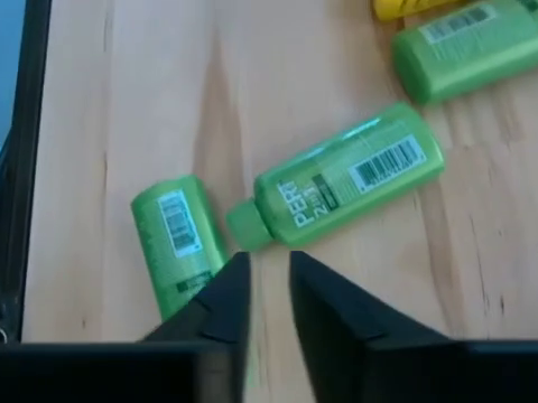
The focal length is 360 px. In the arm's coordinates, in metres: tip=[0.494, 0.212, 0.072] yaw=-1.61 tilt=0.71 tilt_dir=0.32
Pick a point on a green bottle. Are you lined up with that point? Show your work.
Green bottle: pixel (365, 166)
Where the gripper would land, going straight down: (305, 280)
Error right in the picture ≈ 0.031 m
Error up in the picture ≈ 0.045 m
Picture right, in the arm's axes = (cos(yaw), sin(yaw)) = (cos(-1.61), sin(-1.61)) = (-0.039, -0.999)
Picture up, in the arm's axes = (-sin(yaw), cos(yaw)) = (0.999, -0.039)
Move = error right × picture right + error up × picture up = 0.031 × (-0.039, -0.999) + 0.045 × (0.999, -0.039) = (0.044, -0.033) m
Goal = tip + move = (0.494, 0.212) + (0.044, -0.033) = (0.538, 0.179) m
Length of the move = √(0.044² + (-0.033)²) = 0.055 m
Lined up (within 0.02 m)? 0.055 ≥ 0.02, so no
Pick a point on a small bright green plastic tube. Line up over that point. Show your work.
Small bright green plastic tube: pixel (179, 236)
Where the gripper would land, going straight down: (305, 280)
Error right in the picture ≈ -0.053 m
Error up in the picture ≈ 0.018 m
Picture right, in the arm's axes = (cos(yaw), sin(yaw)) = (cos(-1.61), sin(-1.61)) = (-0.039, -0.999)
Picture up, in the arm's axes = (-sin(yaw), cos(yaw)) = (0.999, -0.039)
Move = error right × picture right + error up × picture up = -0.053 × (-0.039, -0.999) + 0.018 × (0.999, -0.039) = (0.020, 0.052) m
Goal = tip + move = (0.494, 0.212) + (0.020, 0.052) = (0.514, 0.264) m
Length of the move = √(0.020² + 0.052²) = 0.056 m
Lined up before the move (within 0.02 m)? 0.056 ≥ 0.02, so no
